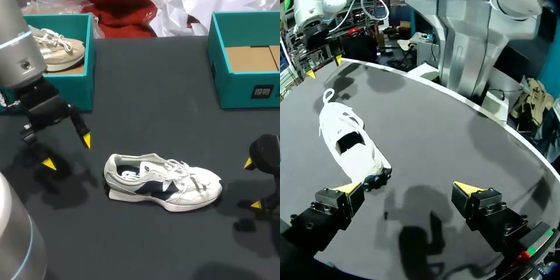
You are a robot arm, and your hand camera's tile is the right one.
Prompt: Which has the lower depth value, pixel 314,180 or pixel 370,53? Tell me briefly.
Response: Out of pixel 314,180 and pixel 370,53, closest to the camera is pixel 314,180.

Prompt: Pixel 446,186 — depth? Tell me briefly.
Response: In camera coordinates, pixel 446,186 has a depth of 249 mm.

Prompt: the camera and pixel 382,122 more than 500 mm apart? Reply YES or NO.
Response: NO.

Prompt: Please compute the straight-line distance between pixel 437,235 and pixel 384,180. Tell me briefly.
Response: The actual distance between pixel 437,235 and pixel 384,180 is close to 163 mm.

